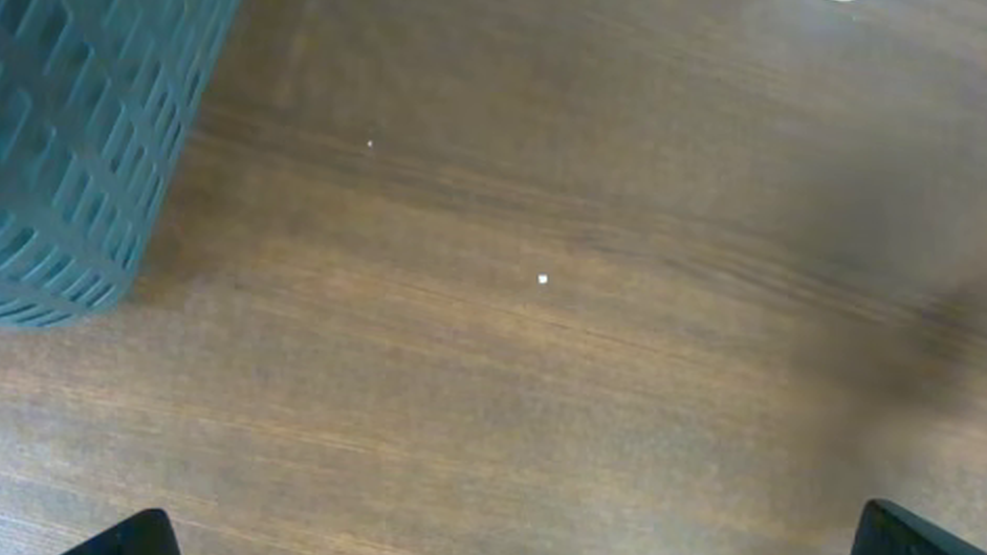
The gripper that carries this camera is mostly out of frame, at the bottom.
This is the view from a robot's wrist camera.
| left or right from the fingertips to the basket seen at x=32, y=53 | left |
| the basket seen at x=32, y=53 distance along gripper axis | 18.3 cm |
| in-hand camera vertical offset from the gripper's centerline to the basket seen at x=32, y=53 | up: 4.7 cm |
